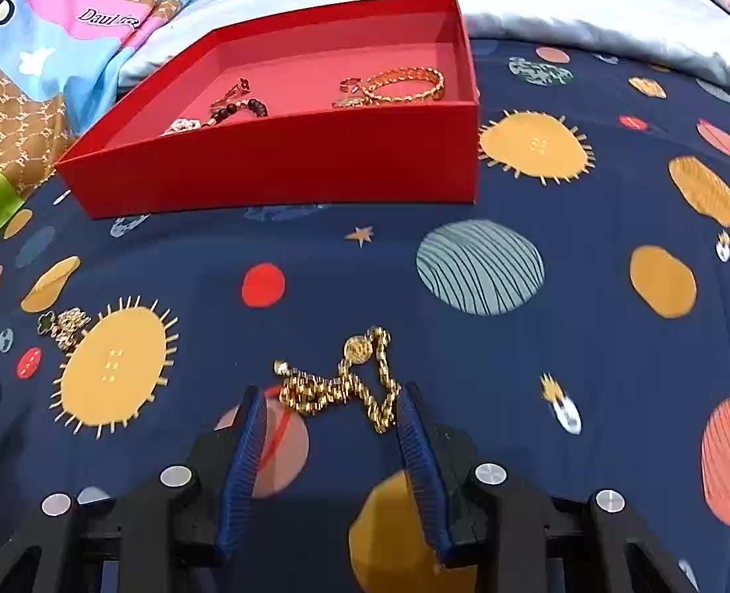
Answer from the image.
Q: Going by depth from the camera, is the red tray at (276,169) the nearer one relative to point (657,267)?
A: nope
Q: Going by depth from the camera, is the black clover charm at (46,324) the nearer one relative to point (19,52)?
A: yep
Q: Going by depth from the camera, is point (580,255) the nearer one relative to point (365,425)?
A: nope
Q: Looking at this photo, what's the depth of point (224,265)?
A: 179 millimeters
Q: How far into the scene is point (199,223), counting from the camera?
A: 201 millimeters
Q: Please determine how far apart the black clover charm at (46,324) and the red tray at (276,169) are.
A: 153 millimeters
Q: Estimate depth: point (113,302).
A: 178 millimeters
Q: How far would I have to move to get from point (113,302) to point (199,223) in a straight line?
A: 61 millimeters
